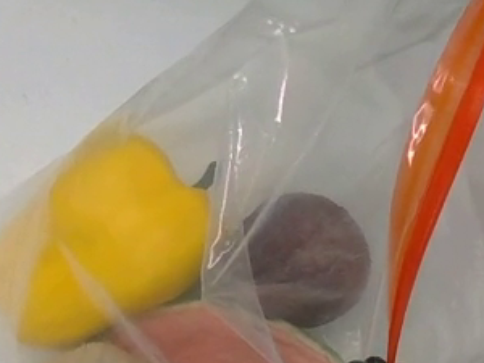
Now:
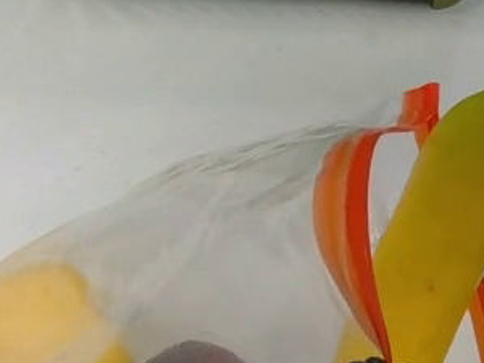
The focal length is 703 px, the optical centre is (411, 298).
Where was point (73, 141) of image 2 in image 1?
[215, 16]
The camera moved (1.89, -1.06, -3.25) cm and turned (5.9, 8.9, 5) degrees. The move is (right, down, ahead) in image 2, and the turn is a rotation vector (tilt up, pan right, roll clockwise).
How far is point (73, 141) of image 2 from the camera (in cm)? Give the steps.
Same point in image 1: (215, 16)
Lens distortion: small
With the camera's turn undone = (215, 16) rotated by (-5.9, -8.9, -5) degrees = (78, 106)
Shift in y = 106 - 141 = -35 px
Pixels from centre = 106 - 298 = -192 px
Depth = (focal length * move down - pixels from centre * move ahead) / shift = (703 * (-1.06) - (-192) * (-3.25)) / (-35) = (-745.18 - 624) / (-35) = -1369.18 / (-35) = 39.1 cm
